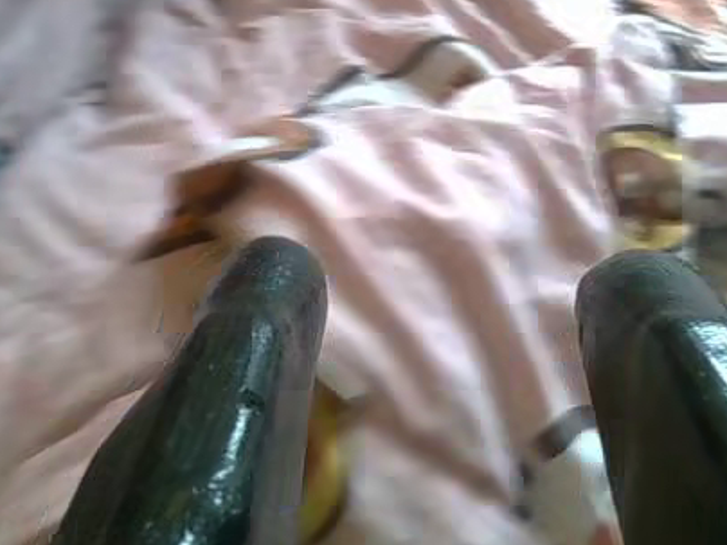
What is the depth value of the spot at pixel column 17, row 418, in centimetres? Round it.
30

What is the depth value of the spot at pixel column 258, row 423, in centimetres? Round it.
6

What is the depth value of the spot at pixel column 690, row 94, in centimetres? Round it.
42

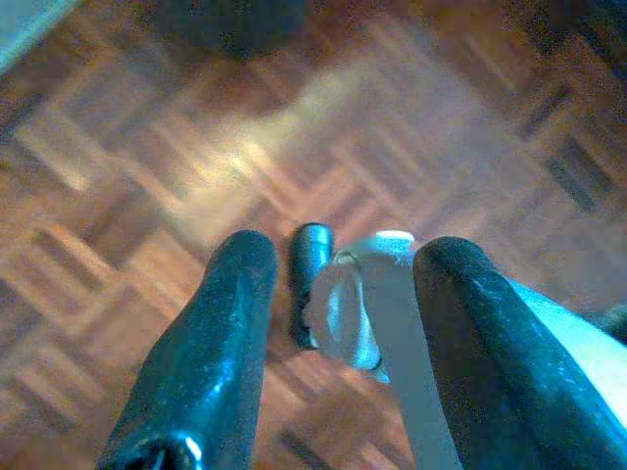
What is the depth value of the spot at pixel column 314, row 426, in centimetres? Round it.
65

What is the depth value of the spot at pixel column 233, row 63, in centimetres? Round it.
62

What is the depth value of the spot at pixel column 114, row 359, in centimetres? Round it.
63

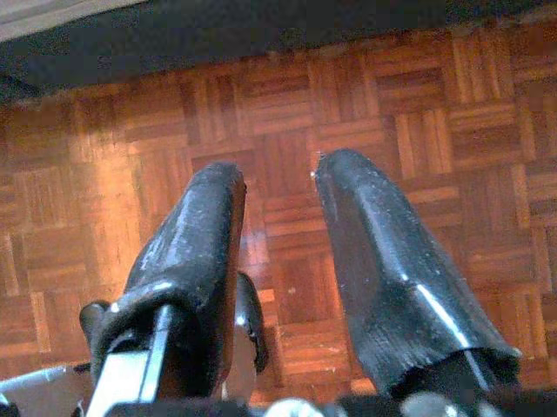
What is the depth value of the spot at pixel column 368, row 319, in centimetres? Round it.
7

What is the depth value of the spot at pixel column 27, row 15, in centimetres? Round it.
44

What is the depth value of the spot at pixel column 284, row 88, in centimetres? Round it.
69

